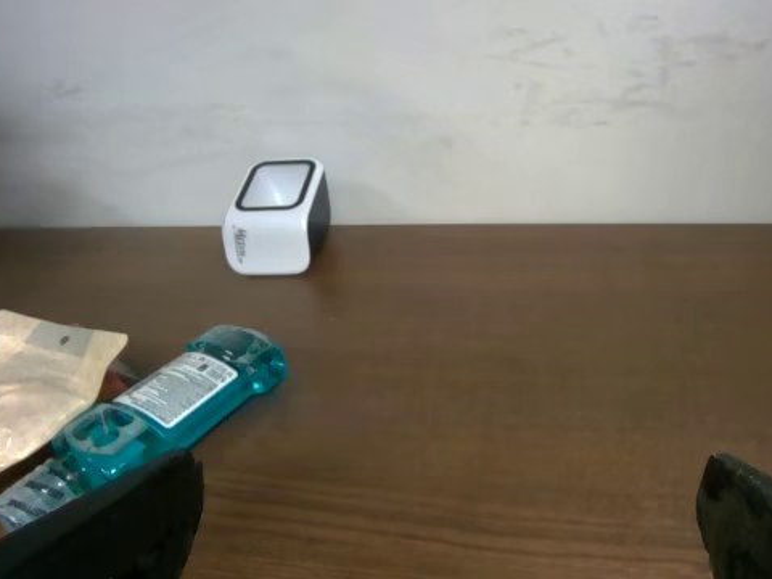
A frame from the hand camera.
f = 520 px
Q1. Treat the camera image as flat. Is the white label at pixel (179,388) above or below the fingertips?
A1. The white label at pixel (179,388) appears above the fingertips in the camera image.

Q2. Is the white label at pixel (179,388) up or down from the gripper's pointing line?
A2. In the gripper frame, pointing straight at the white label at pixel (179,388) requires the gripper to move down.

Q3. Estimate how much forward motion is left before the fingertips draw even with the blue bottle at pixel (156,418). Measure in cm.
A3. The approach depth from the fingertips to the blue bottle at pixel (156,418) is about 17.8 cm.

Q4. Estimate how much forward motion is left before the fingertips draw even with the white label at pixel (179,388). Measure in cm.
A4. The approach depth from the fingertips to the white label at pixel (179,388) is about 20.4 cm.

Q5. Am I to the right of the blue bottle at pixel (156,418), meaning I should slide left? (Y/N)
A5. Y

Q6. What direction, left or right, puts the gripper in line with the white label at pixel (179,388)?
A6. In this image, the white label at pixel (179,388) sits on the gripper's left.

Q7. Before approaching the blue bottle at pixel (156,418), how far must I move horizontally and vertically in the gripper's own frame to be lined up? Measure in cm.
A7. The sideways and vertical offset from the gripper's axis to the blue bottle at pixel (156,418) is 17.6 cm left and 13.1 cm down.

